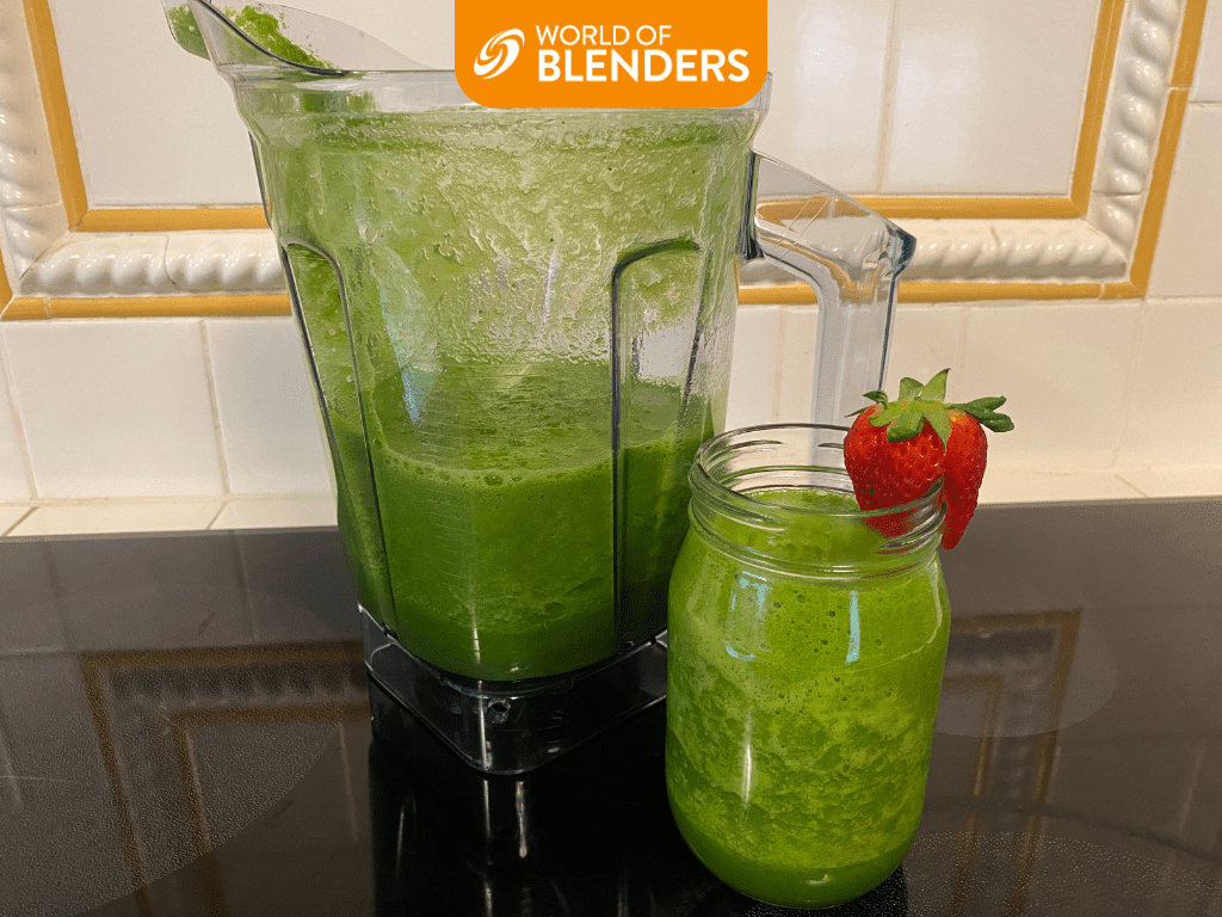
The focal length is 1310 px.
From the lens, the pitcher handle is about 42.3 cm away.
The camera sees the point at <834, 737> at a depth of 35.1 cm.
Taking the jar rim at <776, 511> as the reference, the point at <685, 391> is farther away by 7.3 cm.
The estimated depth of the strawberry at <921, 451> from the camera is 33.9 cm.
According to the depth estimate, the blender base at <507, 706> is 42.0 cm from the camera.
